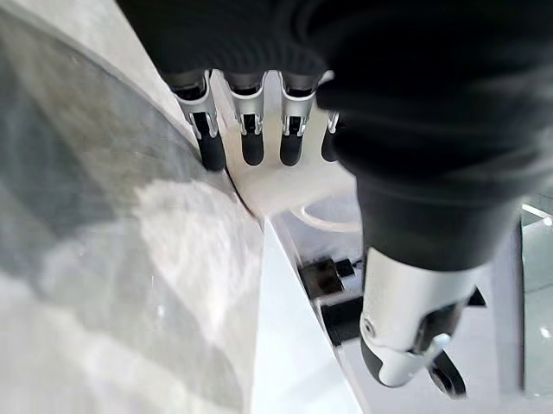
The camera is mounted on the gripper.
(1) does the point at 120,125 sit further than 4 centimetres away from the lens
Solution: yes
(2) how far is the point at 120,125 from the point at 126,119 in real life
Report lengths in centimeters. Just the number.
Solution: 0.5
(3) How far is the point at 187,318 from where the picture was taken? Report lengths in centimeters. Just the number.
Solution: 10.1
